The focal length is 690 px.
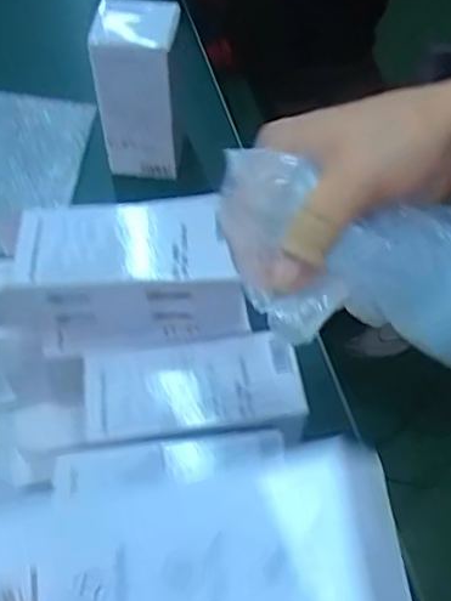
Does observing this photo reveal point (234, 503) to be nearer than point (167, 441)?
Yes

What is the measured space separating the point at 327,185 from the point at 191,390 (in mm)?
265

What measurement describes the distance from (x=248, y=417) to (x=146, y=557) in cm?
25.6

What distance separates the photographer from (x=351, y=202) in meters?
0.30

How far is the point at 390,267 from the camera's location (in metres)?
0.34

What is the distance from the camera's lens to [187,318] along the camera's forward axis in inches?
21.27

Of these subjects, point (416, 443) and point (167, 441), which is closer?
point (167, 441)

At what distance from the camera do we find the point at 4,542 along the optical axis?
0.938ft

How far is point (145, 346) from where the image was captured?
1.771 ft

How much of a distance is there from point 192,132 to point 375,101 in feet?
1.85

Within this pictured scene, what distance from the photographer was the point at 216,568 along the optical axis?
24.8 cm

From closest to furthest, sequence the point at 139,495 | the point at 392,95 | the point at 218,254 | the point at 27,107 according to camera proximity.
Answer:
the point at 139,495 → the point at 392,95 → the point at 218,254 → the point at 27,107

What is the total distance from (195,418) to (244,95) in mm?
1140

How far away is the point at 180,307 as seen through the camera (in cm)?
53.3

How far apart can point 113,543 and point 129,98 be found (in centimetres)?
47.0

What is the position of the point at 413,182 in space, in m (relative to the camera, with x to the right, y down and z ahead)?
(0.087, -0.054, 0.311)

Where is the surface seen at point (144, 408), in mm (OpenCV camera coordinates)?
(-60, 80, 516)

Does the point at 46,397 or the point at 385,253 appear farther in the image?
the point at 46,397

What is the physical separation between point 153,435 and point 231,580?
0.862 feet

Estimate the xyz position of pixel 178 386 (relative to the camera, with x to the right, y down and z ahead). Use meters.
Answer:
(-0.036, 0.065, 0.525)

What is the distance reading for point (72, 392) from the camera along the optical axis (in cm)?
56.1

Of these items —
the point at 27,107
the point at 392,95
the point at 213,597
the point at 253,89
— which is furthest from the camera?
the point at 253,89

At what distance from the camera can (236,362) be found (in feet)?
1.76
